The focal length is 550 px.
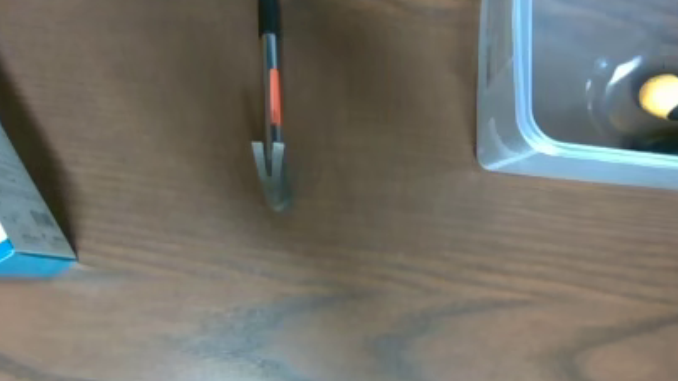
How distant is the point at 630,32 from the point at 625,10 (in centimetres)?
1.6

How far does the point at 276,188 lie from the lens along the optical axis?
11.61 inches

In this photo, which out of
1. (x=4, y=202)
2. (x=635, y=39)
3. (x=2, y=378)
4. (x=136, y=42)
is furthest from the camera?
(x=635, y=39)

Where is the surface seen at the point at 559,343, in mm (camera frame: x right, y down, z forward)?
(138, 95, 334)

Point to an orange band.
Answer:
[276, 99]

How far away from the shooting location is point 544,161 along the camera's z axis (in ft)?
0.943

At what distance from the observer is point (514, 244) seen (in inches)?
13.49

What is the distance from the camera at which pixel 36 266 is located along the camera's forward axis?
0.279 meters

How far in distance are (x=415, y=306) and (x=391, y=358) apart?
3.4cm

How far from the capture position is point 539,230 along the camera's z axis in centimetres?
34.6

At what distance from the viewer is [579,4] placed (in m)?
0.377

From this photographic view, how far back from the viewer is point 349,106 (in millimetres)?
350

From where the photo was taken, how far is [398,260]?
0.335 meters

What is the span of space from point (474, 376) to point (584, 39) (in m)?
0.236

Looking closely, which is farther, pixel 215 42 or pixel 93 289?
pixel 215 42

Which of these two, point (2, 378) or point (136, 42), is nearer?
point (2, 378)

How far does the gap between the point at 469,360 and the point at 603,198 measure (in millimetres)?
137

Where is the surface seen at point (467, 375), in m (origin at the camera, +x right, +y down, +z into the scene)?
(0.078, 0.113, 0.325)
